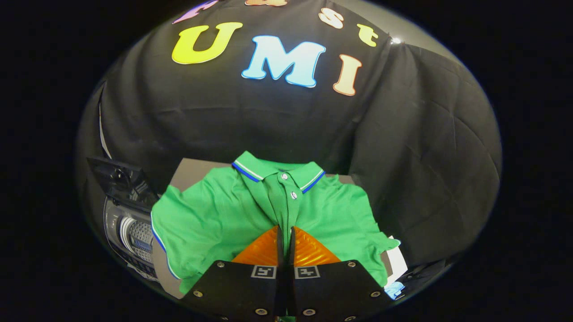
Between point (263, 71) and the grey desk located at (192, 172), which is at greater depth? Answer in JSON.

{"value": "point (263, 71)"}

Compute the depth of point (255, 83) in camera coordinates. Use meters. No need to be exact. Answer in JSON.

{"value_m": 0.56}

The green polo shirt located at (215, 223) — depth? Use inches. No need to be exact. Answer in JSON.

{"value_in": 7}

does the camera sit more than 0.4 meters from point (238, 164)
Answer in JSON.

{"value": false}

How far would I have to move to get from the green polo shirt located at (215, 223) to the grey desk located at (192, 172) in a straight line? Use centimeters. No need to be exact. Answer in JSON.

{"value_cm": 13}

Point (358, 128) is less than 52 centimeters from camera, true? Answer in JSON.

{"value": false}

